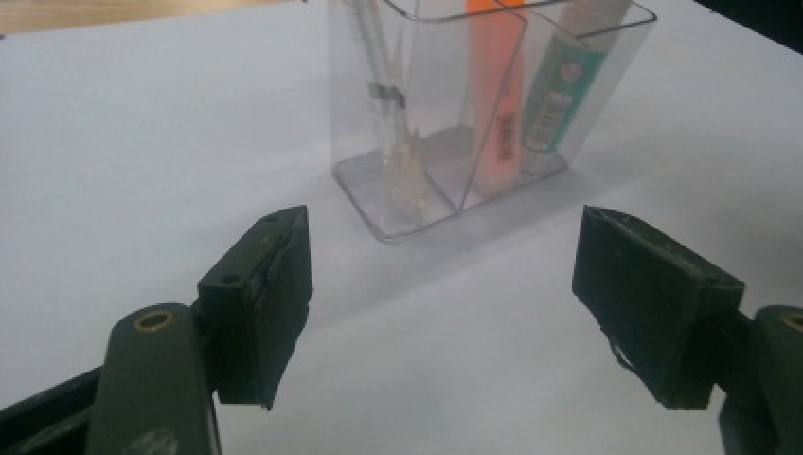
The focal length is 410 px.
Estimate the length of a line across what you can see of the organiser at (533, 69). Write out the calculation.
Real span ≈ 12.8 cm
Edge pixels: (332, 120), (593, 120)
Span in the image = 593 - 332 = 261 px
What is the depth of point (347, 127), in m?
0.187
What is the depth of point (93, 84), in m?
0.242
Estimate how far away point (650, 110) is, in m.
0.294
